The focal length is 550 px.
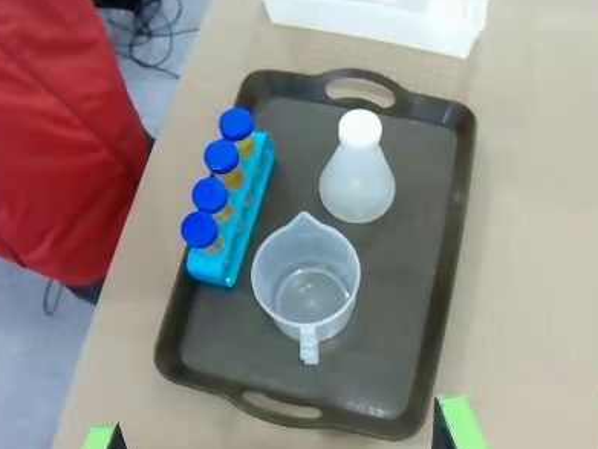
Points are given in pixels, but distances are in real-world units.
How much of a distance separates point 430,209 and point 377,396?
0.21 metres

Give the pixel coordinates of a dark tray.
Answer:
(433,293)

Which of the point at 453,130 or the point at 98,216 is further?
the point at 98,216

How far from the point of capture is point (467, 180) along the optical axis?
23.66 inches

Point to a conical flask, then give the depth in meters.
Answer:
(357, 171), 0.535 meters

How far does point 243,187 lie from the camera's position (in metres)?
0.58

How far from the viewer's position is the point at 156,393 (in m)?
0.57

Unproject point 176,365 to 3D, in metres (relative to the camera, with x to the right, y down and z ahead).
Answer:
(-0.128, 0.150, 0.565)

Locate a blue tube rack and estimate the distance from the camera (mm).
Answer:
(239, 205), 576 mm

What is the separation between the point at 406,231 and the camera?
611 millimetres

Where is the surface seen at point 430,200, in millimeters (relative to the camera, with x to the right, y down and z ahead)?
(150, -28, 623)

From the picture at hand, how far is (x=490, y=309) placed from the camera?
57.8 cm

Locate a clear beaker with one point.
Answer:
[305,281]

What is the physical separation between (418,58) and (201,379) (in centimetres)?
48.1

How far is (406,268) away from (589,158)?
28.7 centimetres

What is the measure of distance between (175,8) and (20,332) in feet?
4.22

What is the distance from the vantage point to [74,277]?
0.82 metres

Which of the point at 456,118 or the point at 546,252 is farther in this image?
the point at 456,118

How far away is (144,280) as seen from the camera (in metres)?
0.61

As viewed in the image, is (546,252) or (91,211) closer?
(546,252)

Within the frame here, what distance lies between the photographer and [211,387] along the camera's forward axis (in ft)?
1.79
